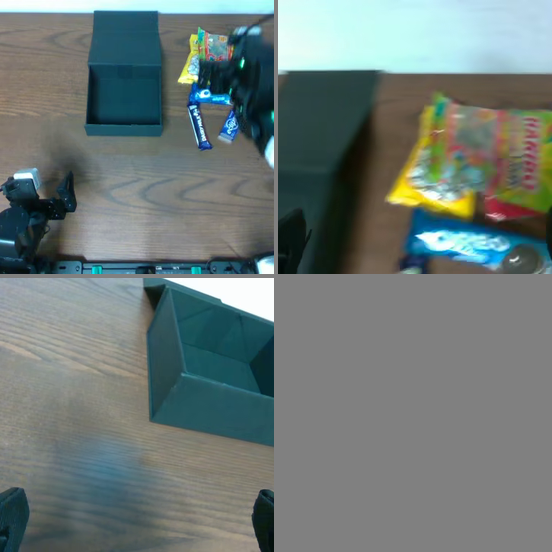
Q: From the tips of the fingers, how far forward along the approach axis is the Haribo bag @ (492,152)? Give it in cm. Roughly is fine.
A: ~22 cm
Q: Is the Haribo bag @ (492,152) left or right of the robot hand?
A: right
